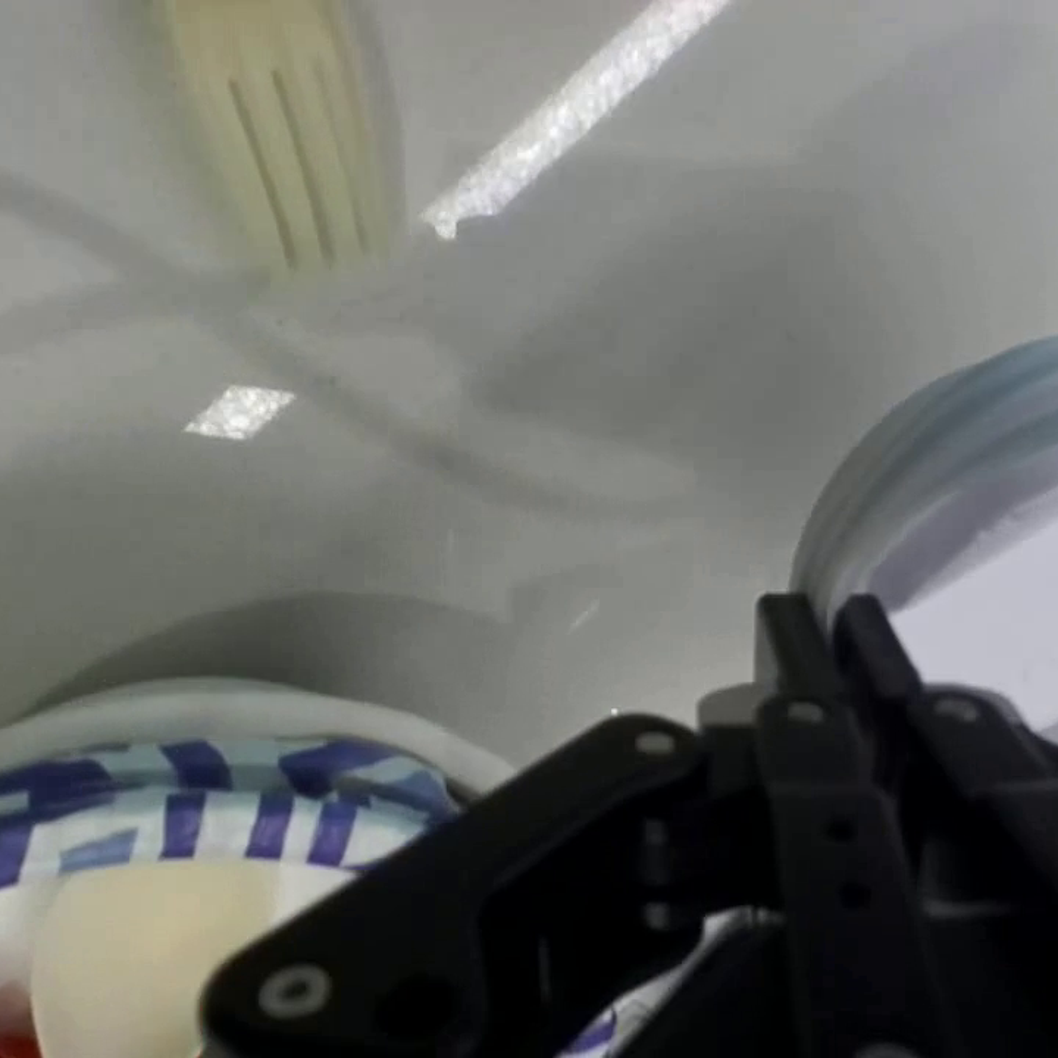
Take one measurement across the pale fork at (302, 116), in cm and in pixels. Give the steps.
Real span ≈ 2.7 cm
Edge pixels: (202, 145), (365, 98)
Span in the image = √((365 − 202)² + (145 − 98)²) = 170 px
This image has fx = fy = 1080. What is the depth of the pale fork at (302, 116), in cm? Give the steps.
Distance = focal length × real span ÷ span in the image = 1080 × 2.7 ÷ 170 = 17.2 cm
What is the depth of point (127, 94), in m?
0.164
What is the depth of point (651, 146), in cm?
19.8
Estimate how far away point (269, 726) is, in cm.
15.9
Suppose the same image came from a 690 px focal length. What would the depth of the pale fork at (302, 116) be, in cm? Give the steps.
Distance = focal length × real span ÷ span in the image = 690 × 2.7 ÷ 170 = 11.0 cm
